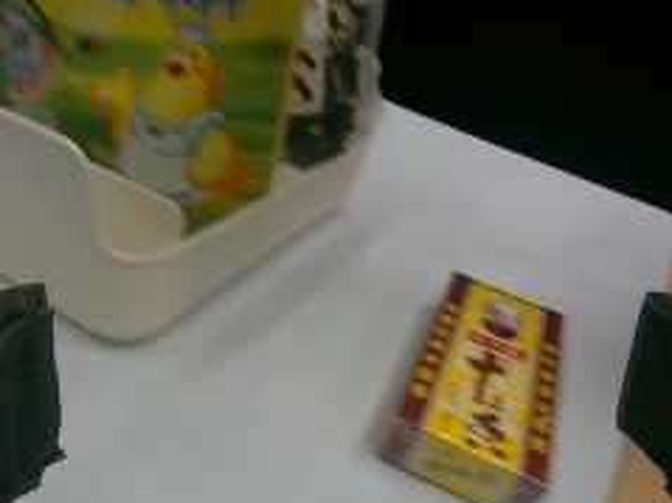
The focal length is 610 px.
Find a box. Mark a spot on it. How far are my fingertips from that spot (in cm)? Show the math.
Where the fingertips would meet: at (333, 333), depth ~ 11.4 cm
Box: at (468, 439), depth ~ 22.2 cm
Ahead = object depth - fingertip depth = 22.2 - 11.4 = 10.8 cm
Right of the fingertips ~ 5.8 cm
Down from the fingertips ~ 4.6 cm
Total distance = sqrt(ahead**2 + right**2 + down**2) = sqrt(10.8**2 + 5.8**2 + 4.6**2) = 13.1 cm
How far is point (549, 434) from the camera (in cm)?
23.2
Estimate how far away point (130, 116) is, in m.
0.255
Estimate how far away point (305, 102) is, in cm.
33.2
